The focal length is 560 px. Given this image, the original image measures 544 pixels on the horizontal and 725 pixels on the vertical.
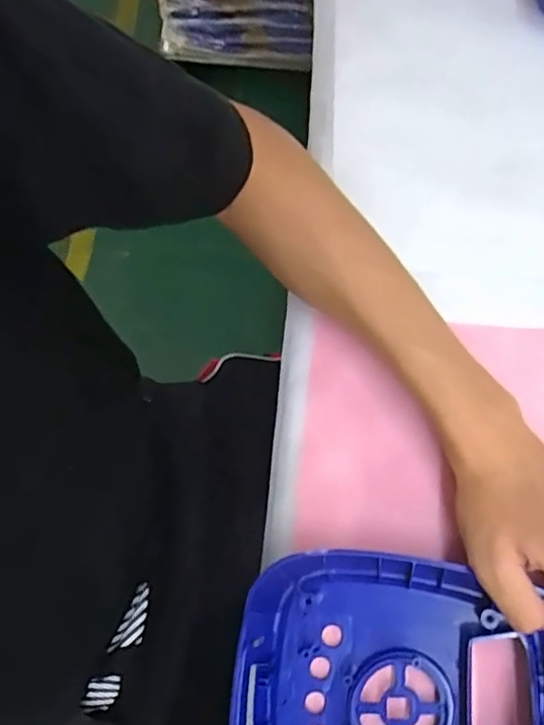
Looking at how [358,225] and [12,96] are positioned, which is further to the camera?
[358,225]

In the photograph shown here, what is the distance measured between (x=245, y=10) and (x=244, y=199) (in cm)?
102.5

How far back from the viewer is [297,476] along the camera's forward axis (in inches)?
13.91

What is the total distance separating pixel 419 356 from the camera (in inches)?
11.50

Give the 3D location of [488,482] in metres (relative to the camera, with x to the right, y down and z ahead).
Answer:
(0.112, 0.062, 0.262)

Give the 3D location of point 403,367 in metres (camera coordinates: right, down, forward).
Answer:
(0.077, 0.004, 0.299)

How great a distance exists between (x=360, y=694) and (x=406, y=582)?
63 millimetres

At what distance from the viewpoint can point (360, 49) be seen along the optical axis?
1.352 ft

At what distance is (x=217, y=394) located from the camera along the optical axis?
21.65 inches

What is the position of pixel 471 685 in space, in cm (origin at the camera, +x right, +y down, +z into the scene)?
(11.0, 17.6, 27.5)

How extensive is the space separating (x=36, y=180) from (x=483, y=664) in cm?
31.9

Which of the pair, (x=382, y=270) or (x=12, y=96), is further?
(x=382, y=270)

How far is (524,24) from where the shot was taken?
1.276ft

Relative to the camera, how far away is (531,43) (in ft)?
1.241

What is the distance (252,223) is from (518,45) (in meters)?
0.235

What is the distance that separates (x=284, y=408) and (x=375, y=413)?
0.193 feet

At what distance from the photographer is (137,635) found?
430 millimetres

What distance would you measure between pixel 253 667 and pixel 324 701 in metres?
0.046

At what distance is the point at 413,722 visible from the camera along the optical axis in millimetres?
284

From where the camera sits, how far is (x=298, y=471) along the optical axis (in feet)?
1.163
